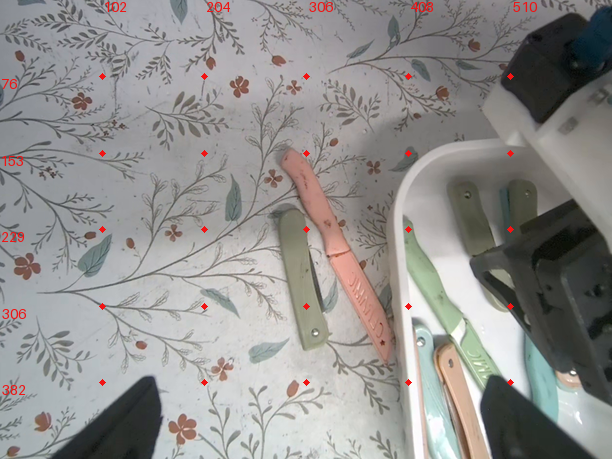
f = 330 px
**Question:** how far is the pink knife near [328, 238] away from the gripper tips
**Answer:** 6.4 inches

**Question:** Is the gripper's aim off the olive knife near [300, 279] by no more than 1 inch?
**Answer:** no

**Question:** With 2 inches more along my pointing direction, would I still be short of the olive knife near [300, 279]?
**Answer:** yes

